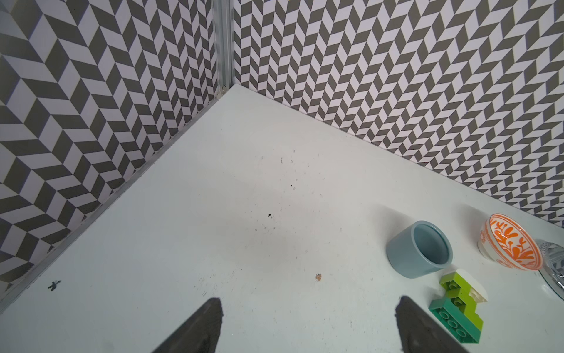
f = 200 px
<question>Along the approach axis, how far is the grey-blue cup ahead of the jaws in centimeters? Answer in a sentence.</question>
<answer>In the gripper's forward direction, the gap from the tips to the grey-blue cup measures 17.2 centimeters.</answer>
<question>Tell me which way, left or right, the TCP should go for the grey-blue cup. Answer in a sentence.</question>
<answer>Relative to the gripper, the grey-blue cup is on the right.</answer>
